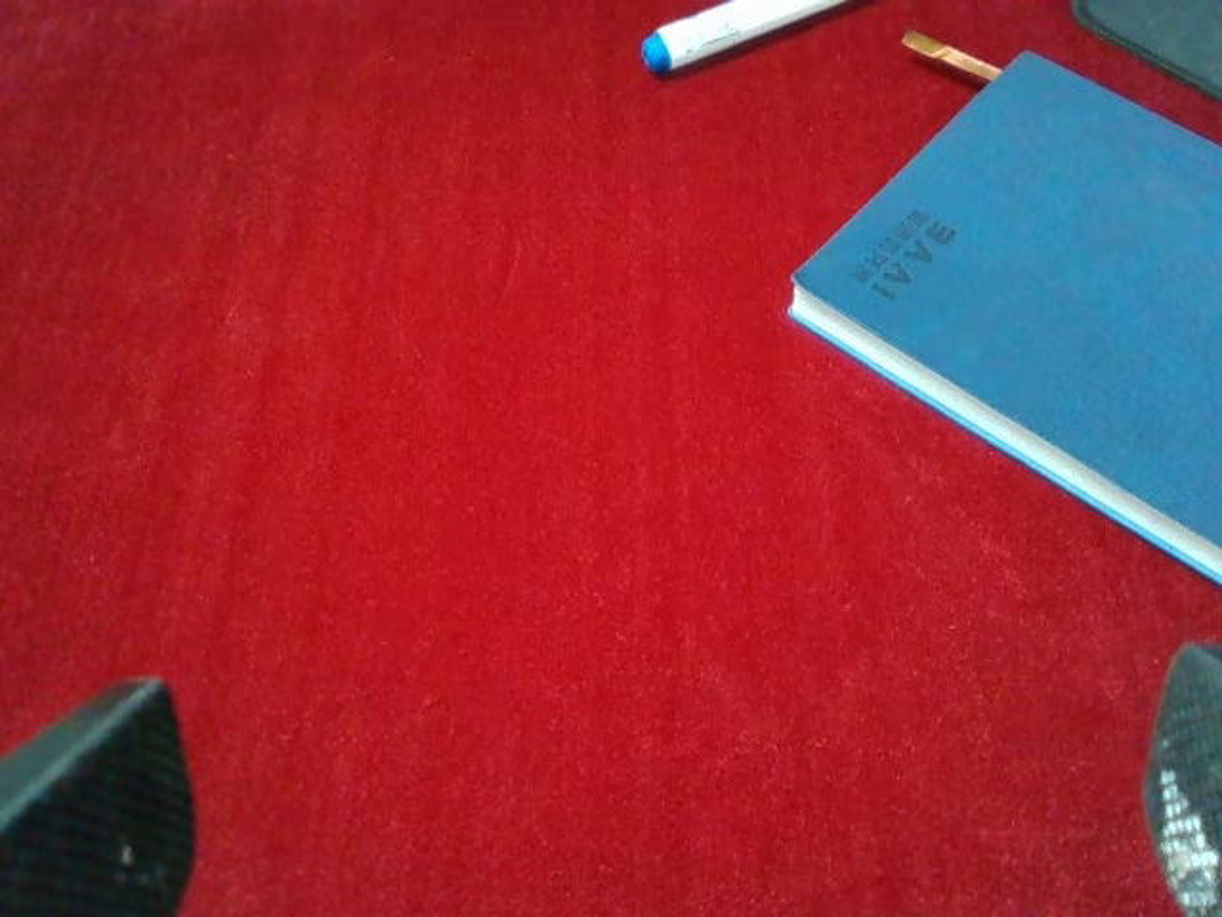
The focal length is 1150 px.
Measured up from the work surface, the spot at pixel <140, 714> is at 9 in.
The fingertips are 8 in off the work surface.
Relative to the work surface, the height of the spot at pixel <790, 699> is 0 in.
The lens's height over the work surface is 13 in.
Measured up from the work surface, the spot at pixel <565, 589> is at 0 in.
